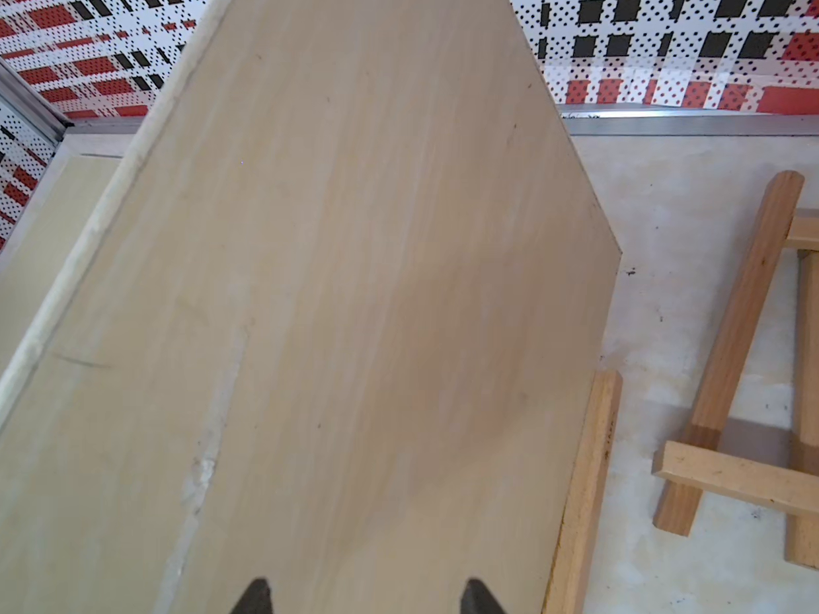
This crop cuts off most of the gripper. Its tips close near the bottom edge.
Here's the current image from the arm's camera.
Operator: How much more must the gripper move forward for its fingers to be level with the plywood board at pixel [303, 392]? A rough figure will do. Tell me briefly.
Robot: 6 cm or so.
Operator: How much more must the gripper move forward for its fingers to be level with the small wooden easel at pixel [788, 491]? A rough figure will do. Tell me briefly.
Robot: 14 cm or so.
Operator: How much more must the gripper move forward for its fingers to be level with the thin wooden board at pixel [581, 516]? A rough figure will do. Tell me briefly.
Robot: 16 cm or so.
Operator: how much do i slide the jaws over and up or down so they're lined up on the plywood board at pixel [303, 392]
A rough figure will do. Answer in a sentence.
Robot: That's 2 cm to the left and 1 cm up.
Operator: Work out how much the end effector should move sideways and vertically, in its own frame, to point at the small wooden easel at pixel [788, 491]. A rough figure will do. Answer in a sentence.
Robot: Aligning the claw with the small wooden easel at pixel [788, 491] in the tool frame takes 26 cm to the right and 10 cm down.
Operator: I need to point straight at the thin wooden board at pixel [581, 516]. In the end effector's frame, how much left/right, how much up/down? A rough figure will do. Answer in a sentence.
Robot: The alignment correction needed for the thin wooden board at pixel [581, 516] in the tool frame is 15 cm to the right and 13 cm down.
